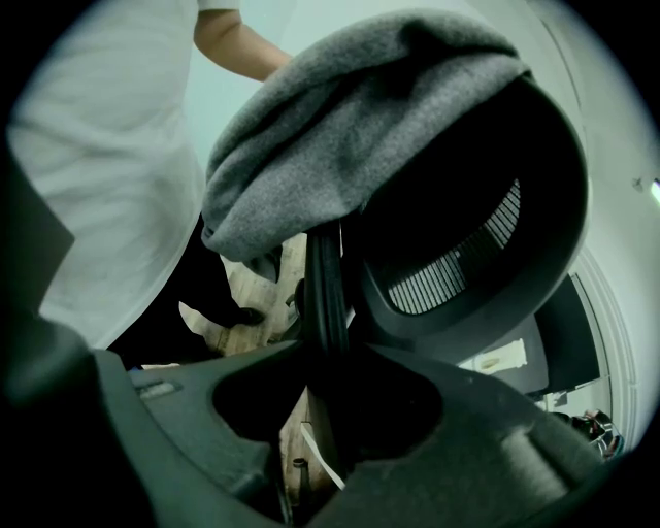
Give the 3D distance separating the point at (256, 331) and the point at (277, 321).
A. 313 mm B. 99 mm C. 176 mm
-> C
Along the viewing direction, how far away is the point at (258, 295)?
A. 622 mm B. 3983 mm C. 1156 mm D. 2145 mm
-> C
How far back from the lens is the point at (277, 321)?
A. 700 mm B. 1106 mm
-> B
